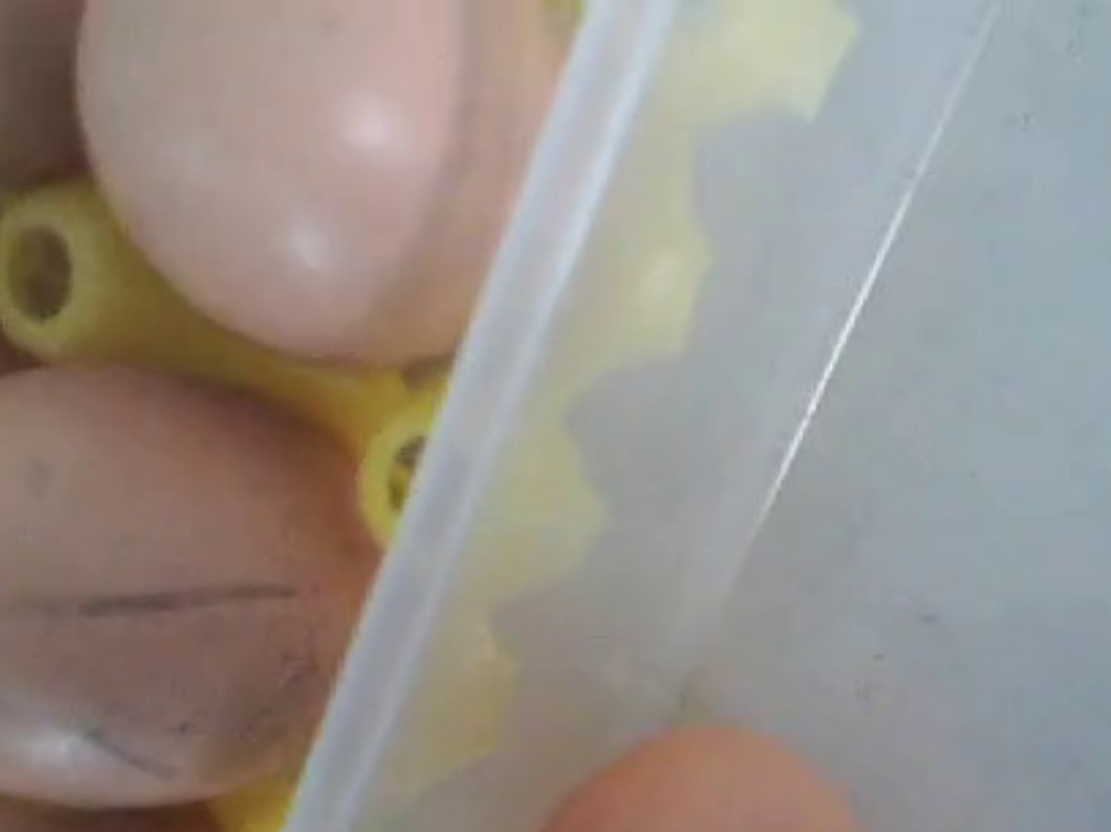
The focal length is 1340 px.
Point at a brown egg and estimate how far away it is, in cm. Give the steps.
Location: (132, 557)
Opposite edges: (131, 372), (131, 803)
Apparent span = 803 - 372 = 431 px
Physical span ≈ 3.9 cm
Distance from the camera = focal length * physical span / apparent span = 1340 * 3.9 / 431 = 12.1 cm
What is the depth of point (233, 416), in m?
0.125
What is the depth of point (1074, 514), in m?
0.144
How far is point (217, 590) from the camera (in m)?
0.117
